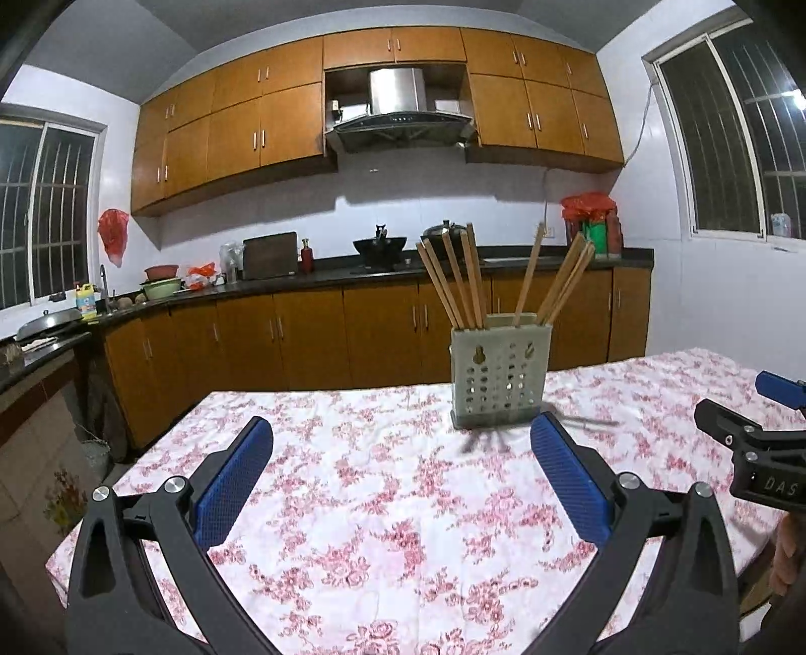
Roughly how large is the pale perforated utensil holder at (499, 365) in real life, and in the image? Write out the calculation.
Real size ≈ 15.8 cm
Opposite edges: (500, 314), (502, 425)
Size in the image = √((502 - 500)² + (425 - 314)²) = 111 px
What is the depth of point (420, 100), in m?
1.55
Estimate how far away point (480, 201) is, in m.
2.00
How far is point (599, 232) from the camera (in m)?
1.80
